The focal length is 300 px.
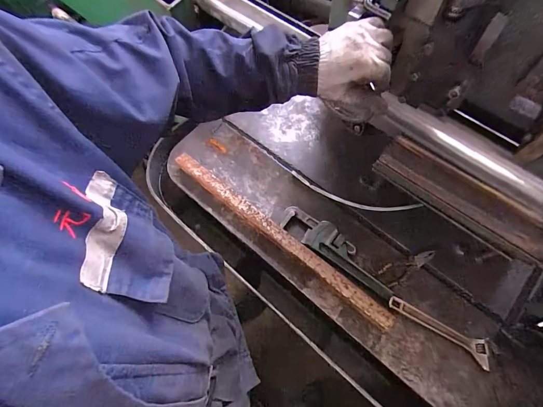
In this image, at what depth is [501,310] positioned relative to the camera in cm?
79.3

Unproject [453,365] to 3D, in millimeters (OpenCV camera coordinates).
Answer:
(467, 413, 770)

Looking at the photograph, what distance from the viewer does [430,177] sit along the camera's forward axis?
757mm

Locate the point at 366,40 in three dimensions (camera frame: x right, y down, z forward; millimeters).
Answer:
(126, -217, 400)

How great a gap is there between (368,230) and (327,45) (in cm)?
64.6

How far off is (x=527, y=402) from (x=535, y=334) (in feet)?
0.518

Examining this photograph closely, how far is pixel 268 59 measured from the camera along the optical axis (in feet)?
1.272

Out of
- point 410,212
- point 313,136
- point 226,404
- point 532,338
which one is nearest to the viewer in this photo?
point 226,404

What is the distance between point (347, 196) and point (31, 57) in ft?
2.883

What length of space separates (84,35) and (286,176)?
776mm

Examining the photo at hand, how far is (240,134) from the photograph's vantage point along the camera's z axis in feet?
3.653

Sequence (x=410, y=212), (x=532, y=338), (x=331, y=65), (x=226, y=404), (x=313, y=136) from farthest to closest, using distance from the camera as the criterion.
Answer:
(x=313, y=136) → (x=410, y=212) → (x=532, y=338) → (x=226, y=404) → (x=331, y=65)

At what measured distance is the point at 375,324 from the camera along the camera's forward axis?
0.779m

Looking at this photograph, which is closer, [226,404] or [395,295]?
[226,404]

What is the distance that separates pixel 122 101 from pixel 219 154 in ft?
2.624

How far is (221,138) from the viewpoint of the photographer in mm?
1074

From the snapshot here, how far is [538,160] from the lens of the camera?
0.494 metres

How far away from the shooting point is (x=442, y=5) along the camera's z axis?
441 mm

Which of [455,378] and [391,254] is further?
[391,254]

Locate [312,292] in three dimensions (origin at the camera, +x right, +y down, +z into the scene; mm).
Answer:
(118, 255, 861)

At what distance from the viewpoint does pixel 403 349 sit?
77.7cm

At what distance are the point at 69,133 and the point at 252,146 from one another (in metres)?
0.872
